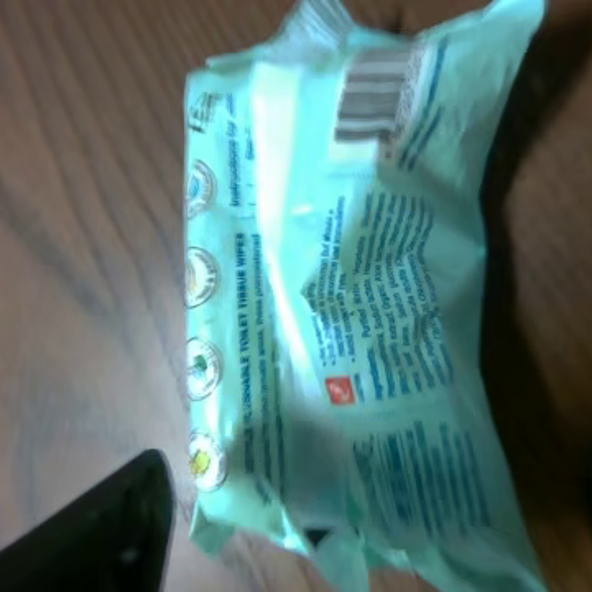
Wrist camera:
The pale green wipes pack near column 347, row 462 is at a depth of 4 in.
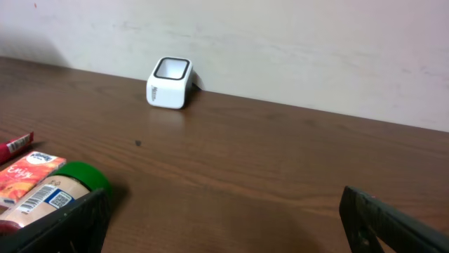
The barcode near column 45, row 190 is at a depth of 8 in.
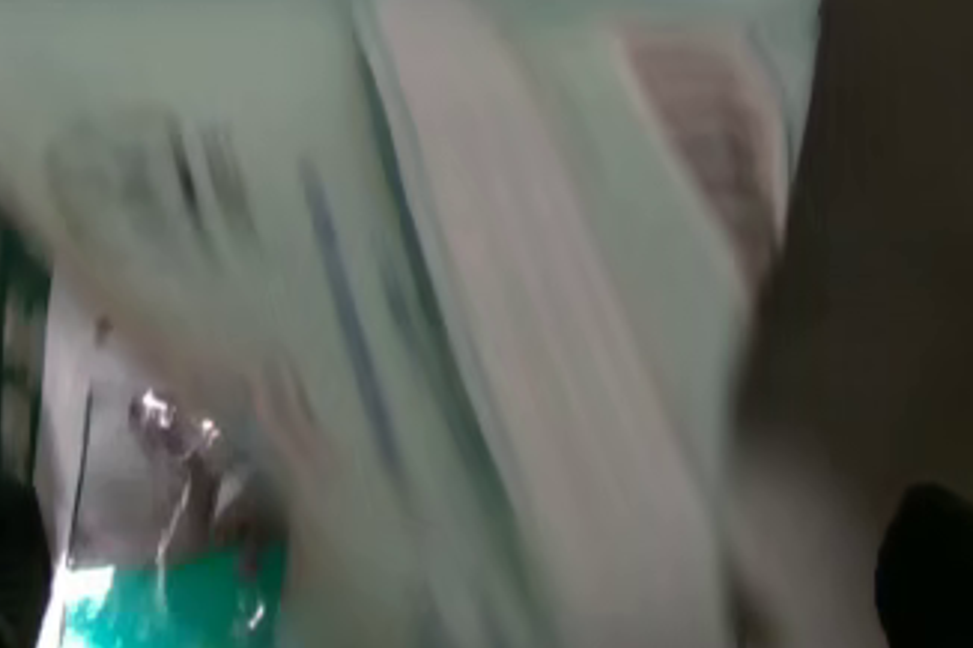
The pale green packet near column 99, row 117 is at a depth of 3 in.
